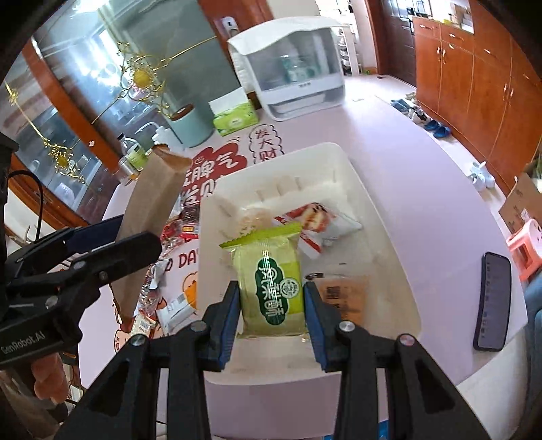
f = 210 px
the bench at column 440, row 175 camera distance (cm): 30.3
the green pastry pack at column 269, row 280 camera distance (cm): 11.0
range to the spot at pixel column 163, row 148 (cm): 11.4
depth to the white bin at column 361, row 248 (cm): 29.1
